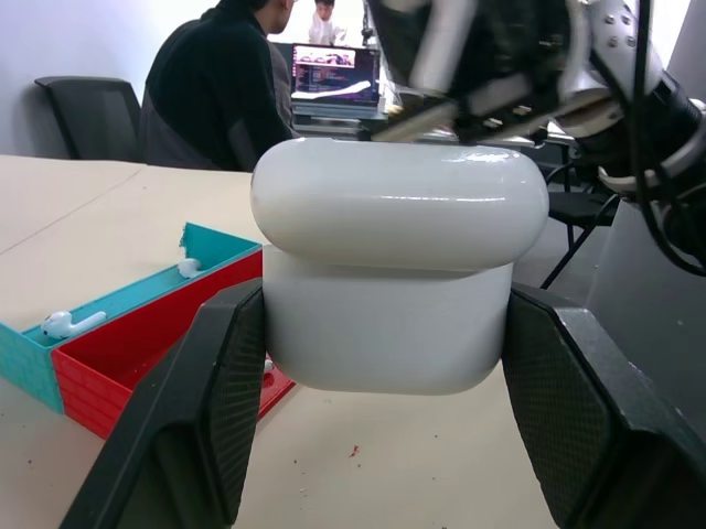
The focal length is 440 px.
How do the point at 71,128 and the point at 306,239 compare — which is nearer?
the point at 306,239

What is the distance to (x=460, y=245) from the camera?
7.3 cm

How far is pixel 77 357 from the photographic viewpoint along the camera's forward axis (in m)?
0.206

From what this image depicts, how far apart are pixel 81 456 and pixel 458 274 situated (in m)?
0.208

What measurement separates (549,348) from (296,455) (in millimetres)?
173

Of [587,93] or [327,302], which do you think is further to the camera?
[587,93]

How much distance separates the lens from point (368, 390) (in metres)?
0.090

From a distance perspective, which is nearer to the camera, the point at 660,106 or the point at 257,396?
the point at 257,396

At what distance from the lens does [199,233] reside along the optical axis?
0.351 m

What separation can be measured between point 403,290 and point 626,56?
0.227 meters

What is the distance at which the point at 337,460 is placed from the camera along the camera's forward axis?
0.215 m

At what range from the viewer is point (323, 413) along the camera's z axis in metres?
0.241

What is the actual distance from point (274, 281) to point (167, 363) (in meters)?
0.027

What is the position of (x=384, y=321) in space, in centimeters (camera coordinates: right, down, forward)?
(0.6, 1.1, 8.4)

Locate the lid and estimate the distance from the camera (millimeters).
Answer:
[399, 206], 72 millimeters

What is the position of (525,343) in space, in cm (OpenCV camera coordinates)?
(3.4, 1.5, 8.4)

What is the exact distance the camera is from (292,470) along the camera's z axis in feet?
0.677

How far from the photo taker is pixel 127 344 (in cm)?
23.1
